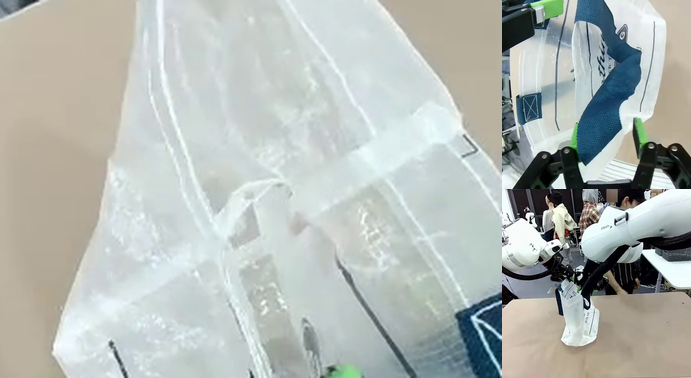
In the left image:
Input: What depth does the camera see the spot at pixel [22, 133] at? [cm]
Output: approximately 37.6 cm
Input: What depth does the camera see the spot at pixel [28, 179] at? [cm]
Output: approximately 37.1 cm
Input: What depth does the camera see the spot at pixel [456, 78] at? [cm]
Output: approximately 46.2 cm
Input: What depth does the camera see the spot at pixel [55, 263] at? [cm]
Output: approximately 36.4 cm
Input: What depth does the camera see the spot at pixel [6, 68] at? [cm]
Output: approximately 38.1 cm
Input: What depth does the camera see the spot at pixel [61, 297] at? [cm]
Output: approximately 36.1 cm
